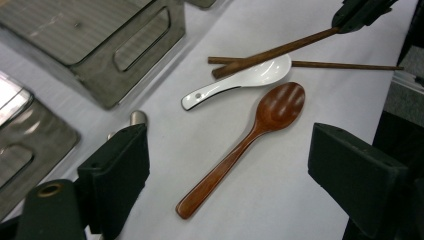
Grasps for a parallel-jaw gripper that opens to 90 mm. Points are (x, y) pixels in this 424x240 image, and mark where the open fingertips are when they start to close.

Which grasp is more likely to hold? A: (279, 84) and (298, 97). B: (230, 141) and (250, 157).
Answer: B

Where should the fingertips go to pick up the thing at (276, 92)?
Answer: [[231, 136], [257, 155]]

